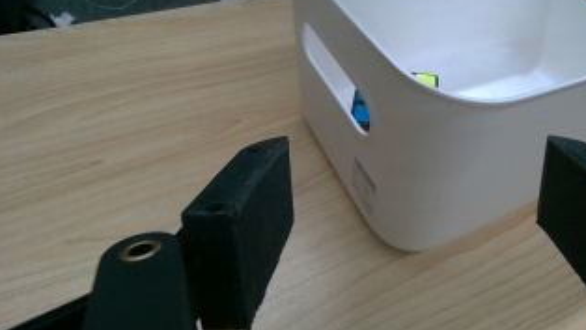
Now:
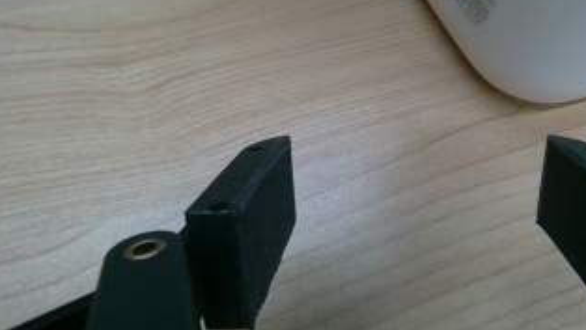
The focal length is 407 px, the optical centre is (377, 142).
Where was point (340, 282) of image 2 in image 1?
out of view
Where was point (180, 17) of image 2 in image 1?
hidden
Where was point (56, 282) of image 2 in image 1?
out of view
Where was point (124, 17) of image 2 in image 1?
[155, 223]
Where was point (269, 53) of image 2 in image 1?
hidden
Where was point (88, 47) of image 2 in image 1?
hidden
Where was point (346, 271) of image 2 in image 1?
out of view
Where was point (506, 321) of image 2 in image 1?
out of view
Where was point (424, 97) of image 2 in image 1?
[347, 253]
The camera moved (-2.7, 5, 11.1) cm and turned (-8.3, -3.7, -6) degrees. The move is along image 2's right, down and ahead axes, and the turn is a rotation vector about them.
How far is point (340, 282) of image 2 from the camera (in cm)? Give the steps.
Match in image 1: out of view, so can't triangulate
Depth ≈ 12.1 cm
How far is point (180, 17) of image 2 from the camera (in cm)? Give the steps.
Match in image 1: hidden, so can't triangulate
Depth ≈ 16.7 cm
